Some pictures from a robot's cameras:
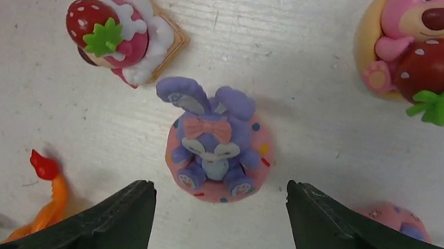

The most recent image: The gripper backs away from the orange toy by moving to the right.
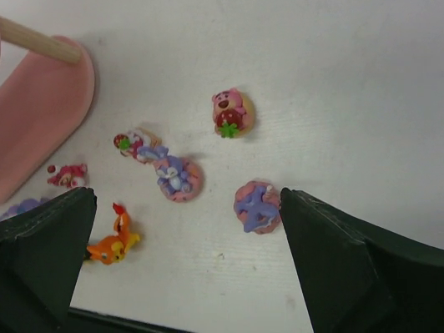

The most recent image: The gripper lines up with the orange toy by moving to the left.
